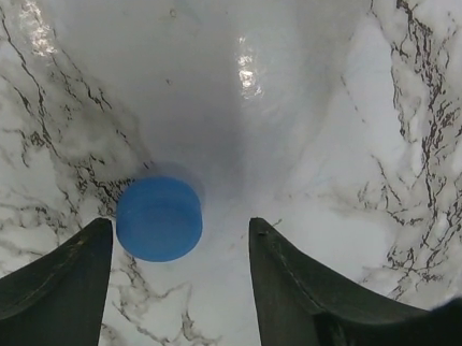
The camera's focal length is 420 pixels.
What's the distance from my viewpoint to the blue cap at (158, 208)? Depth: 15.0 centimeters.
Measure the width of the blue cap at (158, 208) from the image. It's about 3.1 centimeters across.
